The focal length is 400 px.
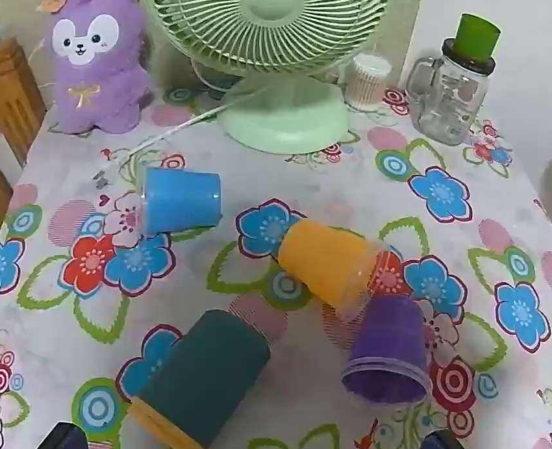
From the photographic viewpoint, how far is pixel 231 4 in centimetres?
29.7

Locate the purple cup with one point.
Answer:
(389, 356)

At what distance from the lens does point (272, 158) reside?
19.05 inches

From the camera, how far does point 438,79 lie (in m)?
0.474

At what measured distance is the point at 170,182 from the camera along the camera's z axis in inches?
14.40

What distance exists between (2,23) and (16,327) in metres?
0.436

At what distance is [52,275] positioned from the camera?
367 mm

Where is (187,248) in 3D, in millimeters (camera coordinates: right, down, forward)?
(-89, 23, 395)

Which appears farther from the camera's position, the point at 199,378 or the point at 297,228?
the point at 297,228

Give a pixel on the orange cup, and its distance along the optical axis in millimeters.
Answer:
(327, 264), 325 millimeters

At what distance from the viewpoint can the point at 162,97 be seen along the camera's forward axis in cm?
55.9

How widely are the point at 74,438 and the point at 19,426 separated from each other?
27.5 centimetres

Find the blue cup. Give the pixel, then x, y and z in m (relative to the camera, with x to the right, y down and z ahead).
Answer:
(181, 201), at (-0.088, -0.024, 0.368)

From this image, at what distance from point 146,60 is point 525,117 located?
0.689 metres

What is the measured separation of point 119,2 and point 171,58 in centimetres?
13.9

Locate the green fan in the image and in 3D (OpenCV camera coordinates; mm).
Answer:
(273,9), at (0, -182, 299)

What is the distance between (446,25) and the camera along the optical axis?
52.8cm

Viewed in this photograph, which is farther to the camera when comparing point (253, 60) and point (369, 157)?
point (369, 157)

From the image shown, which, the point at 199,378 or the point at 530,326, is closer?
the point at 199,378

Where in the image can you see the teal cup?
[204,379]

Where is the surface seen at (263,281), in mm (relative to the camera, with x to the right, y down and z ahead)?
(-11, 54, 376)

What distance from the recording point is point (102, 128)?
0.501m
